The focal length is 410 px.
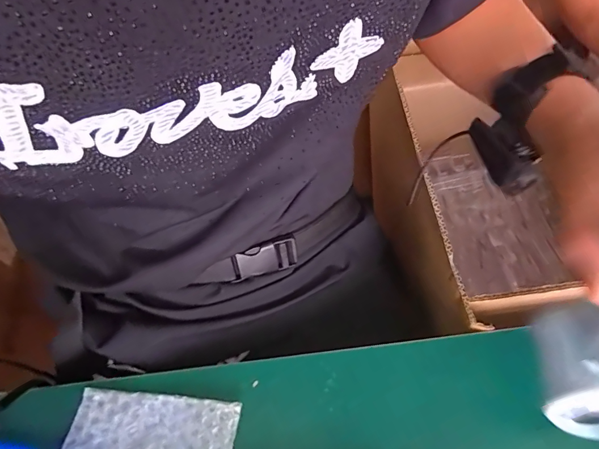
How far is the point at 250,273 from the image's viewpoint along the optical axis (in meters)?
0.352

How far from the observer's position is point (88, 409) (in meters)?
0.334

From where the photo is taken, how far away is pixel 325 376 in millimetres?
319

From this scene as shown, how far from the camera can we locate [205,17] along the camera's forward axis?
171mm

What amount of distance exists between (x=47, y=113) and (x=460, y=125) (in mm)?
536

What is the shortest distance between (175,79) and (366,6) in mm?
94

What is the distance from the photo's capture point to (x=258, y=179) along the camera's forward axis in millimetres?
300

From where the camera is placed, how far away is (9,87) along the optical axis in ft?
0.604

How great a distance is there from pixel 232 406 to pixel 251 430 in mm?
23

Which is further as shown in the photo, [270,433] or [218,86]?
[270,433]

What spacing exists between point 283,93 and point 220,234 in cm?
12.7

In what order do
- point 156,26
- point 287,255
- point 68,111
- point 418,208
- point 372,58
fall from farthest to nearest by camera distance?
point 418,208 → point 287,255 → point 372,58 → point 68,111 → point 156,26

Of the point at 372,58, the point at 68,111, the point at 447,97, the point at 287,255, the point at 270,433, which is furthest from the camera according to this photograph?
the point at 447,97

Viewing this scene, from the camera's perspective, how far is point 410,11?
8.15 inches

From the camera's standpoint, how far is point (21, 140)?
21.4cm

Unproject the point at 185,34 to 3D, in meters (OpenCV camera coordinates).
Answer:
(-0.044, -0.076, 0.174)

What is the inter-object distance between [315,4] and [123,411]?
31.1 cm

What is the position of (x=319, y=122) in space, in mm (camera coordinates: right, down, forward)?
(14, -66, 267)

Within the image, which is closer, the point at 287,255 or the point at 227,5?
the point at 227,5

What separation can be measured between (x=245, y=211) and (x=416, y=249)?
22.0cm

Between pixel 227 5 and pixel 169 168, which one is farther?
pixel 169 168

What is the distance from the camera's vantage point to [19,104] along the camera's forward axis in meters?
0.192

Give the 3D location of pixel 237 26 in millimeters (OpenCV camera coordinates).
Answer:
(-24, -82, 178)
